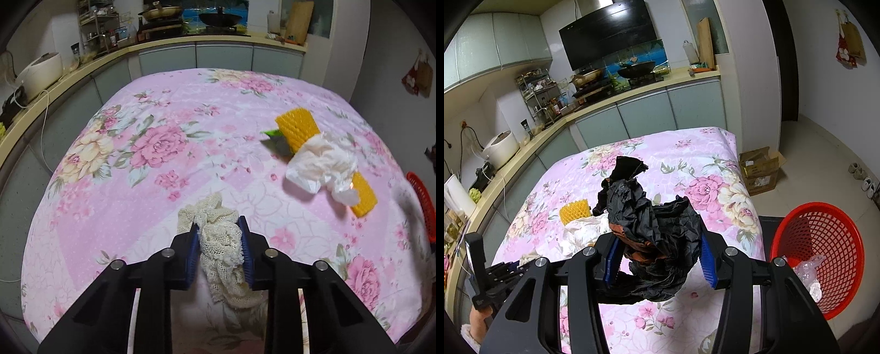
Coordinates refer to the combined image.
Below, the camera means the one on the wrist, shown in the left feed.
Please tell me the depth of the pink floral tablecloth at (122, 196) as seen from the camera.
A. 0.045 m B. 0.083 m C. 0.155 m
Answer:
C
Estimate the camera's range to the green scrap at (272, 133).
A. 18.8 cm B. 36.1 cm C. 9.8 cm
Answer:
A
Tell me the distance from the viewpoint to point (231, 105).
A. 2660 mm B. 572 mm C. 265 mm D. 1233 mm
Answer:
C
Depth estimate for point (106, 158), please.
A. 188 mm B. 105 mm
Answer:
A
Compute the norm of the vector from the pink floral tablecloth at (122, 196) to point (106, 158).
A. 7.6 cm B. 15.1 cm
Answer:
A
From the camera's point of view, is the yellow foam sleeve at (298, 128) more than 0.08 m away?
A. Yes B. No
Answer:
A
